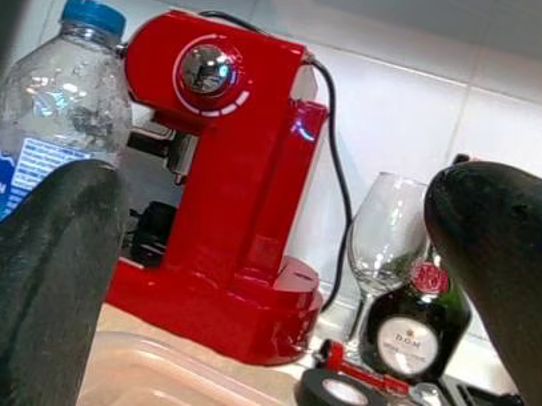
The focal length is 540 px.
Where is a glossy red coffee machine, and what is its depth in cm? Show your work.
Pixel: (235, 189)
Edges: (212, 348), (233, 26)
Apparent size = sqrt((233 - 212)^2 + (348 - 26)^2) = 323 px
Actual size ≈ 28.8 cm
Depth = focal length * actual size / apparent size = 540 * 28.8 / 323 = 48.1 cm
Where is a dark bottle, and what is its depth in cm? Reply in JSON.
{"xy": [414, 330], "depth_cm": 52.2}
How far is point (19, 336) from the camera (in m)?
0.057
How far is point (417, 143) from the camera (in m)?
0.656
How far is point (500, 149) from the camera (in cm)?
63.7
